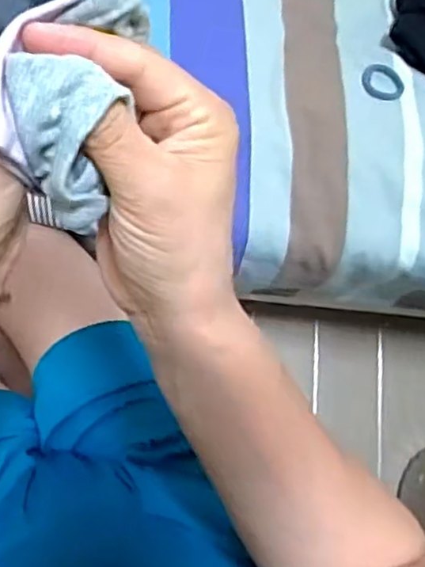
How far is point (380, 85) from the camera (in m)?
0.614
